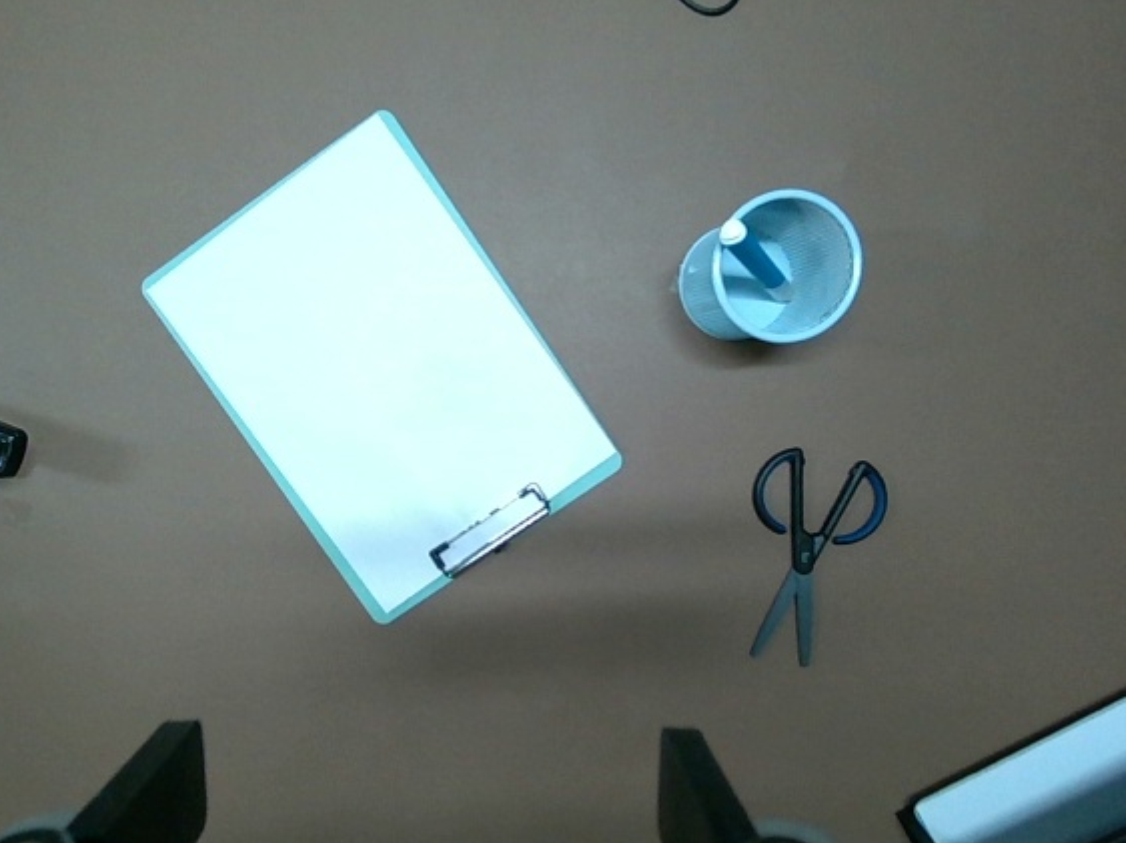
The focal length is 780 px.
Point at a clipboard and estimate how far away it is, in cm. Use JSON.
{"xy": [345, 315], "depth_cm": 56.3}
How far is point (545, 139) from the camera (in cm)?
54.9
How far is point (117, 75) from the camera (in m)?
0.551
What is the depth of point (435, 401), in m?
0.567
